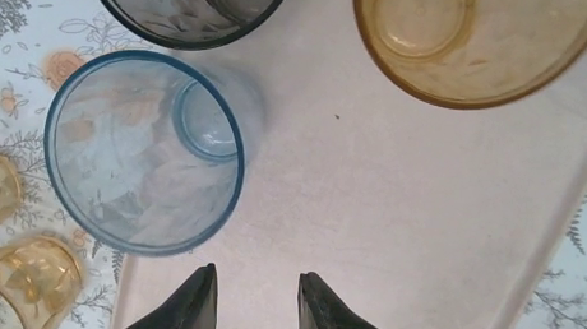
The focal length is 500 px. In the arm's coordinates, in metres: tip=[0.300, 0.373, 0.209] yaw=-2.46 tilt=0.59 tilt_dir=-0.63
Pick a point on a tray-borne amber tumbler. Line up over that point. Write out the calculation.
Tray-borne amber tumbler: pixel (486, 1)
Where the gripper would land: (310, 161)
Offset right in the picture ~ 0.097 m
Offset up in the picture ~ 0.096 m
Picture right, in the arm's axes = (cos(yaw), sin(yaw)) = (cos(-2.46), sin(-2.46)) = (-0.777, -0.630)
Picture up, in the arm's axes = (-sin(yaw), cos(yaw)) = (0.630, -0.777)
Move = offset right * picture right + offset up * picture up = 0.097 * (-0.777, -0.630) + 0.096 * (0.630, -0.777) = (-0.015, -0.136) m
Goal = tip + move = (0.300, 0.373) + (-0.015, -0.136) = (0.285, 0.237) m
Distance to move = sqrt((-0.015)**2 + (-0.136)**2) = 0.137 m
Already lined up (within 0.02 m)? 0.137 >= 0.02, so no
